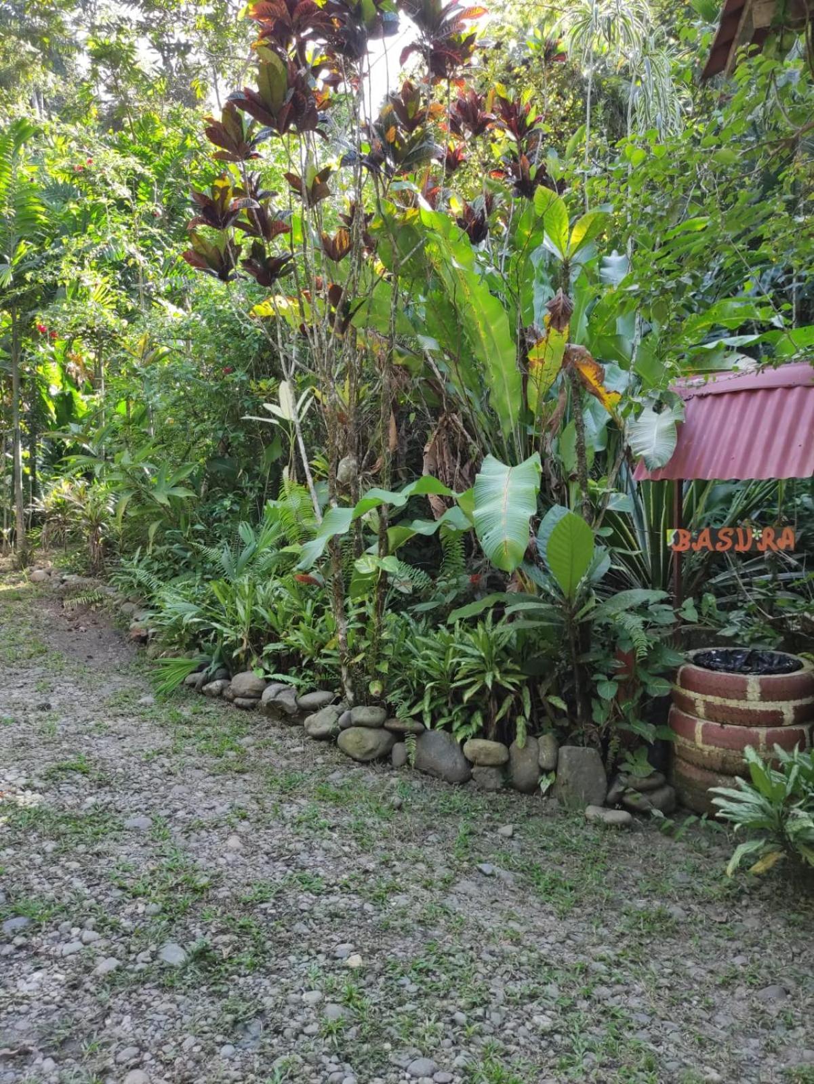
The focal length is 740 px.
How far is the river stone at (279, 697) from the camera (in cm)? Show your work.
Edges: (260, 700), (296, 700)
Actual size ≈ 18.5 cm
Apparent size = 296 - 260 = 36 px
Depth = focal length × actual size / apparent size = 740 × 18.5 / 36 = 380.3 cm
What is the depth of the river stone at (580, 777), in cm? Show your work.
Edges: (581, 746), (581, 809)
Actual size ≈ 25.9 cm
Apparent size = 809 - 746 = 63 px
Depth = focal length × actual size / apparent size = 740 × 25.9 / 63 = 304.2 cm
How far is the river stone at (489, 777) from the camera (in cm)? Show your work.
Edges: (472, 778), (504, 778)
Actual size ≈ 13.7 cm
Apparent size = 504 - 472 = 32 px
Depth = focal length × actual size / apparent size = 740 × 13.7 / 32 = 316.8 cm
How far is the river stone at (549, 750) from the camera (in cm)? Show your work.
Edges: (547, 733), (549, 772)
Actual size ≈ 16.4 cm
Apparent size = √((549 - 547)² + (772 - 733)²) = 39 px
Depth = focal length × actual size / apparent size = 740 × 16.4 / 39 = 311.2 cm
